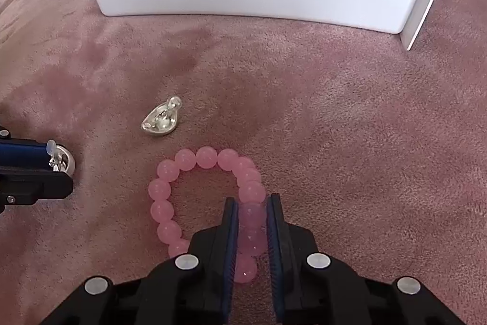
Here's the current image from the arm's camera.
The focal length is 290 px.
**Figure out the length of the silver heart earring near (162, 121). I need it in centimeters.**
2.8cm.

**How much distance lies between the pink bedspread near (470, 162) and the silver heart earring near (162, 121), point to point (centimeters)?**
18.6cm.

